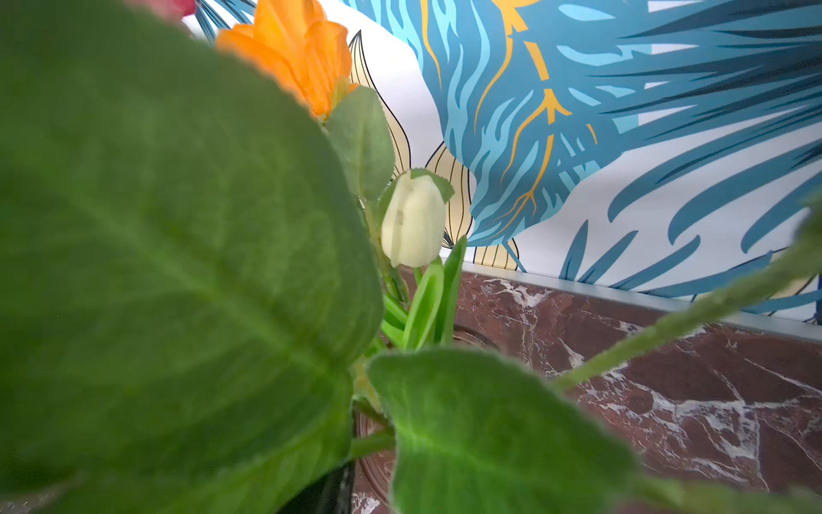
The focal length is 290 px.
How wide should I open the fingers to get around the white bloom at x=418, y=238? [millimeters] 28 millimeters.
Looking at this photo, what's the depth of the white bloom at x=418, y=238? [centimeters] 13.2 centimeters.
